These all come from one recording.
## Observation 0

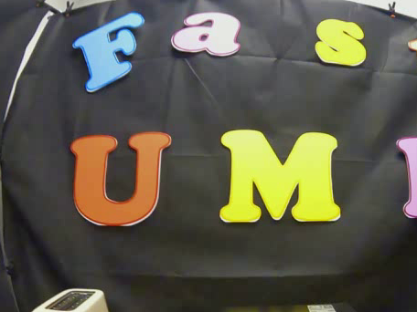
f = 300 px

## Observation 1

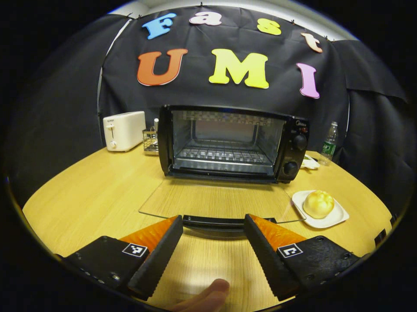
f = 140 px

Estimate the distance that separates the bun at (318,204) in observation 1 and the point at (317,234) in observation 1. 6.9 centimetres
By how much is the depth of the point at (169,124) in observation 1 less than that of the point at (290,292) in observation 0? 42.6 centimetres
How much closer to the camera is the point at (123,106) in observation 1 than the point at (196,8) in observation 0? 28.7 centimetres
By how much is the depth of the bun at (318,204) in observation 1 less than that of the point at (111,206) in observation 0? 62.8 centimetres
